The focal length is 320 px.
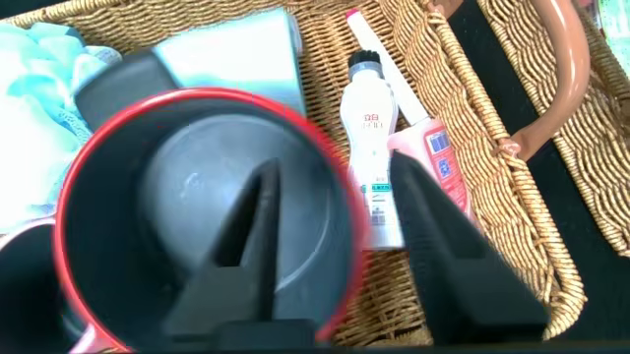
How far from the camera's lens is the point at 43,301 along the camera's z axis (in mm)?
211

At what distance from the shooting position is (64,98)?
0.176 metres

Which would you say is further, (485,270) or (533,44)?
(533,44)

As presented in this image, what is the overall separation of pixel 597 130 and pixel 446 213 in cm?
20.4

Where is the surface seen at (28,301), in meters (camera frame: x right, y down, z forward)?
(-0.180, 0.081, 0.202)

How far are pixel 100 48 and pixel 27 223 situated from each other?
0.384 feet

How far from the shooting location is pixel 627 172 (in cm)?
20.8

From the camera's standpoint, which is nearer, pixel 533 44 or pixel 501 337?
pixel 501 337

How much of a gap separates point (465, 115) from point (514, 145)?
0.121 ft

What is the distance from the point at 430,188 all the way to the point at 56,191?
0.607 ft

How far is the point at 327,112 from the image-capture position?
10.25 inches

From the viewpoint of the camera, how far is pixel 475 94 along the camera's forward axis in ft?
0.640

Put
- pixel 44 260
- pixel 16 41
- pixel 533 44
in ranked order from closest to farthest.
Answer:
1. pixel 16 41
2. pixel 44 260
3. pixel 533 44

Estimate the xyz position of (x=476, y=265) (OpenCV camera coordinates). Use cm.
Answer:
(4.1, 2.2, 7.7)

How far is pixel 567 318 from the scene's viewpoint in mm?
160

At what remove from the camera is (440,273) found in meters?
0.080

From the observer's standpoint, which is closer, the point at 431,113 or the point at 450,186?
the point at 450,186

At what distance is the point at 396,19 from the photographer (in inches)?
9.85

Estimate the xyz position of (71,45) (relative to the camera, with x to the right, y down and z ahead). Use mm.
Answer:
(-146, -80, 194)

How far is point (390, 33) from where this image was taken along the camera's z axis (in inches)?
10.61

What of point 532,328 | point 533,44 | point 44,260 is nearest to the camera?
point 532,328

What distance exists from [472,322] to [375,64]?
209mm

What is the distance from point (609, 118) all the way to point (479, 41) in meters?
0.117
